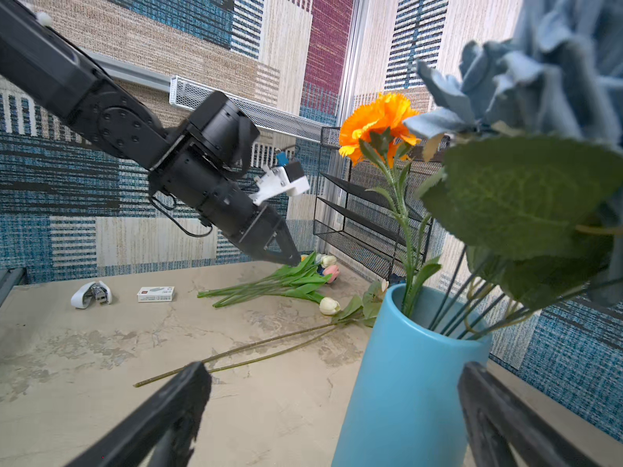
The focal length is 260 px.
Which direction, right or left, do you sweep the marigold at (381, 115) to get it farther from the gripper, as the camera sees it? right
Do you disagree or agree: the gripper isn't to the left of the marigold at (381, 115) in the wrist camera image. disagree
